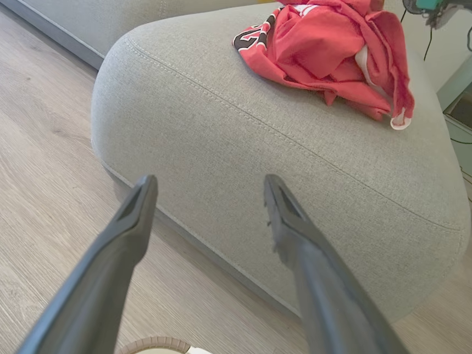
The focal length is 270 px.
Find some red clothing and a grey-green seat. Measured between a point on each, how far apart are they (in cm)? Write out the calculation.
Red clothing: pixel (329, 43), depth ≈ 28.2 cm
Grey-green seat: pixel (252, 143), depth ≈ 30.9 cm
Offset in the image plane ≈ 13.1 cm
Depth offset = 30.9 - 28.2 = 2.7 cm
Distance = √(offset in the image plane² + depth offset²) = √(13.1² + 2.7²) = 13.4 cm
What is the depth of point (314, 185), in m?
0.29
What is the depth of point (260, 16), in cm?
52.1
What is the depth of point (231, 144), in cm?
31.8
